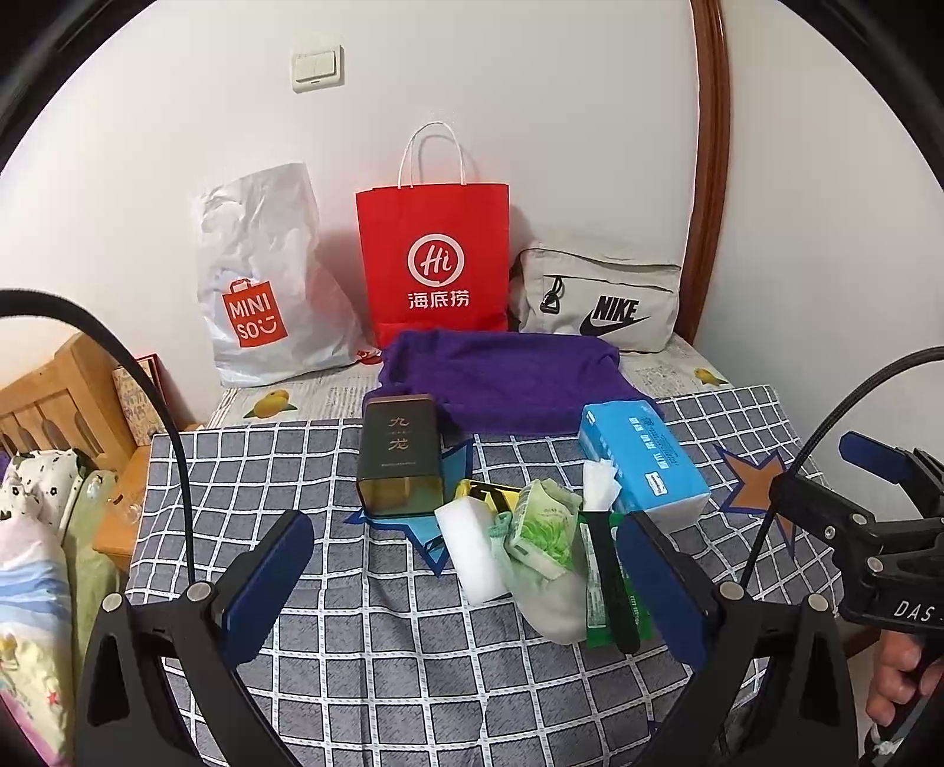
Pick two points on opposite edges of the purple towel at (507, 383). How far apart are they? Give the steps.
Actual span ≈ 34.4 cm
Endpoints: (379, 379), (633, 388)
Span in pixels = √((633 − 379)² + (388 − 379)²) = 254 px
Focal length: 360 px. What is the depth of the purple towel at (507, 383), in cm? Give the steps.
Depth = focal length × actual span ÷ span in pixels = 360 × 34.4 ÷ 254 = 48.8 cm
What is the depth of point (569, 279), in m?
0.560
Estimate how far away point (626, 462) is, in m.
0.325
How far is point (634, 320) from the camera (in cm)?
58.0
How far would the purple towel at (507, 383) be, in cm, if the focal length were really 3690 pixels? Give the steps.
Depth = focal length × actual span ÷ span in pixels = 3690 × 34.4 ÷ 254 = 499.7 cm
